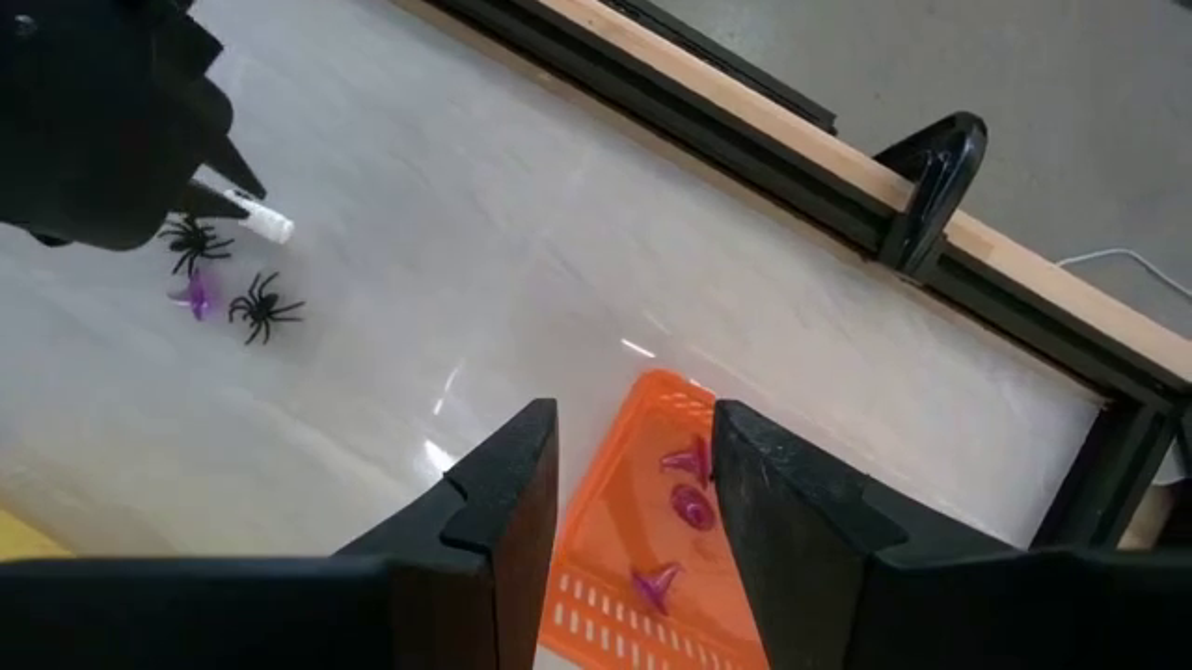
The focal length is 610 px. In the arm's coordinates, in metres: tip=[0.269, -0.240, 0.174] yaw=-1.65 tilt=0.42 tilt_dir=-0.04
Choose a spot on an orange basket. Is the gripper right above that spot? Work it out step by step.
Orange basket: pixel (623, 536)
Going straight down, the gripper lands at: (622, 394)
Offset right in the image ≈ 0.000 m
Offset up in the image ≈ -0.065 m
Image right, in the arm's axes = (cos(yaw), sin(yaw)) = (cos(-1.65), sin(-1.65)) = (-0.079, -0.997)
Image up, in the arm's axes = (-sin(yaw), cos(yaw)) = (0.997, -0.079)
Move = offset right · image right + offset up · image up = 0.000 · (-0.079, -0.997) + (-0.065) · (0.997, -0.079) = (-0.065, 0.005) m
Target = tip + move = (0.269, -0.240) + (-0.065, 0.005) = (0.204, -0.235) m
Length of the move = √((-0.065)² + 0.005²) = 0.065 m
Lined up (within 0.02 m)? 0.065 ≥ 0.02, so no
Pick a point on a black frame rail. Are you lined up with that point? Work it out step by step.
Black frame rail: pixel (900, 239)
Going straight down, the gripper lands at: (622, 394)
Offset right in the image ≈ 0.122 m
Offset up in the image ≈ 0.069 m
Image right, in the arm's axes = (cos(yaw), sin(yaw)) = (cos(-1.65), sin(-1.65)) = (-0.079, -0.997)
Image up, in the arm's axes = (-sin(yaw), cos(yaw)) = (0.997, -0.079)
Move = offset right · image right + offset up · image up = 0.122 · (-0.079, -0.997) + 0.069 · (0.997, -0.079) = (0.059, -0.127) m
Target = tip + move = (0.269, -0.240) + (0.059, -0.127) = (0.328, -0.367) m
Length of the move = √(0.059² + (-0.127)²) = 0.140 m
Lined up (within 0.02 m)? 0.140 ≥ 0.02, so no
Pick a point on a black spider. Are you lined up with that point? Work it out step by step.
Black spider: pixel (254, 304)
Going straight down, the gripper lands at: (622, 394)
Offset right in the image ≈ -0.170 m
Offset up in the image ≈ 0.042 m
Image right, in the arm's axes = (cos(yaw), sin(yaw)) = (cos(-1.65), sin(-1.65)) = (-0.079, -0.997)
Image up, in the arm's axes = (-sin(yaw), cos(yaw)) = (0.997, -0.079)
Move = offset right · image right + offset up · image up = -0.170 · (-0.079, -0.997) + 0.042 · (0.997, -0.079) = (0.055, 0.166) m
Target = tip + move = (0.269, -0.240) + (0.055, 0.166) = (0.324, -0.074) m
Length of the move = √(0.055² + 0.166²) = 0.175 m
Lined up (within 0.02 m)? 0.175 ≥ 0.02, so no
